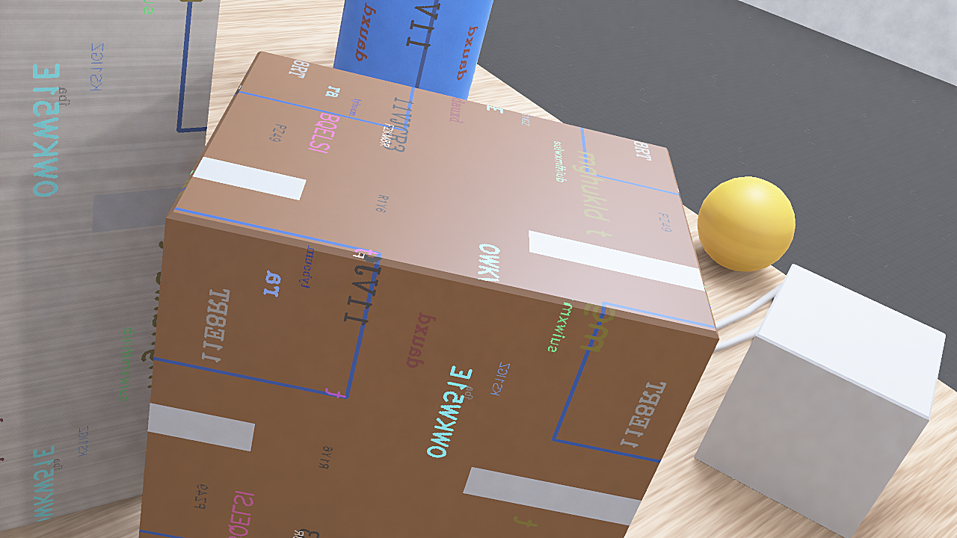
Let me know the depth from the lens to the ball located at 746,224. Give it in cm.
About 41.7 centimeters.
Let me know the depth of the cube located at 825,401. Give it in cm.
About 30.4 centimeters.
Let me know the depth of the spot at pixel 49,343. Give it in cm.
About 22.3 centimeters.
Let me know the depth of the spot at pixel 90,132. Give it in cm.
About 19.8 centimeters.
